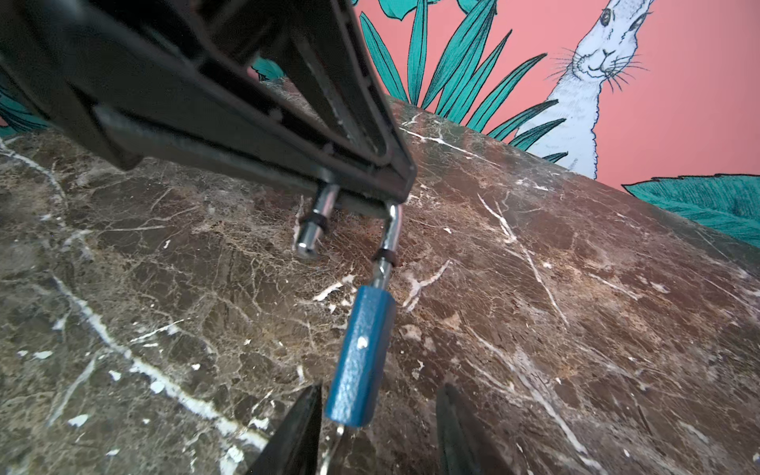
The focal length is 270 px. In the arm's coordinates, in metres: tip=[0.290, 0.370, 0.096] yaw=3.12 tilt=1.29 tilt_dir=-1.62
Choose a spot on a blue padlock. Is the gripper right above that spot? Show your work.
Blue padlock: pixel (361, 349)
Going straight down, the gripper lands at: (374, 398)
Offset right in the image ≈ -0.006 m
Offset up in the image ≈ 0.001 m
Image right, in the arm's axes = (cos(yaw), sin(yaw)) = (cos(3.12), sin(3.12)) = (-1.000, 0.022)
Image up, in the arm's axes = (-sin(yaw), cos(yaw)) = (-0.022, -1.000)
Move = offset right × image right + offset up × image up = -0.006 × (-1.000, 0.022) + 0.001 × (-0.022, -1.000) = (0.006, -0.001) m
Target = tip + move = (0.290, 0.370) + (0.006, -0.001) = (0.296, 0.369) m
Length of the move = √(0.006² + (-0.001)²) = 0.006 m
Lined up (within 0.02 m)? 0.006 < 0.02, so yes
